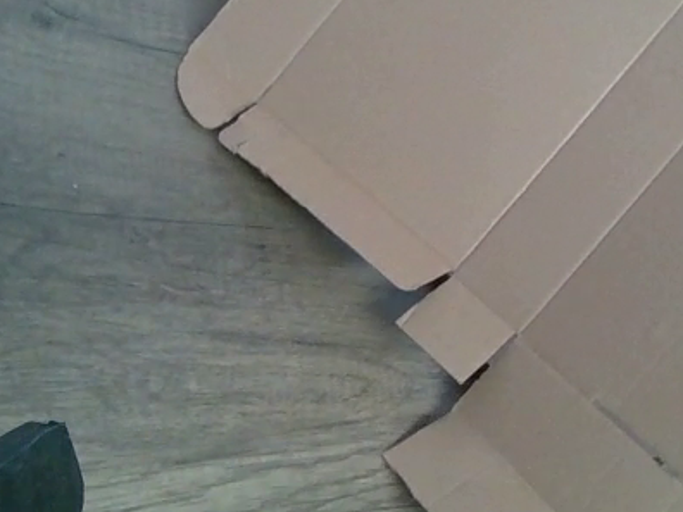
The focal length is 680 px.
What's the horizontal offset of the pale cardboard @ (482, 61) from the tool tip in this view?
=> Right 0.066 metres.
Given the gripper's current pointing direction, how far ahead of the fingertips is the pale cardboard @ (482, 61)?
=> 0.383 metres.
